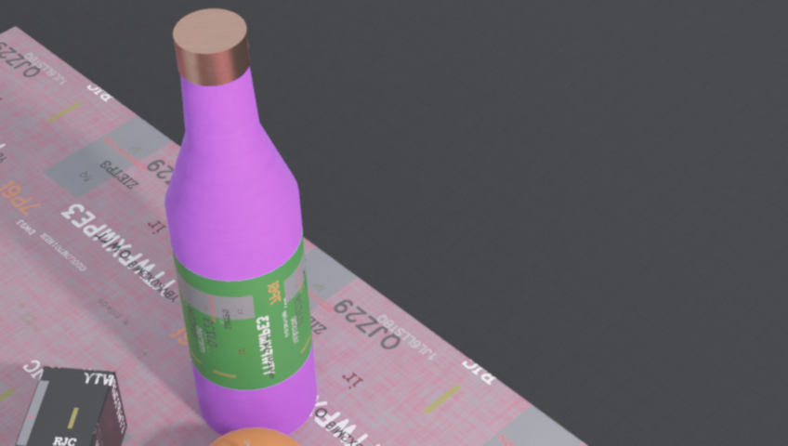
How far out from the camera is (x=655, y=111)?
2.196 m

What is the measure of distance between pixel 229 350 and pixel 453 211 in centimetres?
131.0

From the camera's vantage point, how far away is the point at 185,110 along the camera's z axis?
2.297ft

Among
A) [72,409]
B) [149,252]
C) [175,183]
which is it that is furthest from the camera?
[149,252]

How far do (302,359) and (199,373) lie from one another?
0.050 meters

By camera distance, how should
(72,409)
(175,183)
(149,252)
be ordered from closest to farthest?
(175,183)
(72,409)
(149,252)

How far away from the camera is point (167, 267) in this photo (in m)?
0.908

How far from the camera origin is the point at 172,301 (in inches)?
35.00

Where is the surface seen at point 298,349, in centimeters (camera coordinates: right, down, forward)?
(-4.5, 6.0, 79.1)

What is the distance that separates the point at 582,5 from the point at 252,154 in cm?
171.2

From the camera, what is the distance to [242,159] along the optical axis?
0.709m

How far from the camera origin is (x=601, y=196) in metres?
2.083

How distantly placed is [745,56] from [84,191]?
1.491 m

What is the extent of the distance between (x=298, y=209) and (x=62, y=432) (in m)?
0.154

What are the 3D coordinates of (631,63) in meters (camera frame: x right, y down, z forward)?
(0.324, -0.217, 2.270)

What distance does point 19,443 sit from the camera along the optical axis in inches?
30.24

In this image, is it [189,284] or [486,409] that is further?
[486,409]

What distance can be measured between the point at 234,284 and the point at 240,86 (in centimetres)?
9.9

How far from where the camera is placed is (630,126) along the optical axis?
2.176 metres

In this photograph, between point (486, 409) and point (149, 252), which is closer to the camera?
point (486, 409)

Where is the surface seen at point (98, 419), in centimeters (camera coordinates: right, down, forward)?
(-13.8, 9.2, 77.7)

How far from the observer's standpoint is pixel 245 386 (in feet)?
2.588
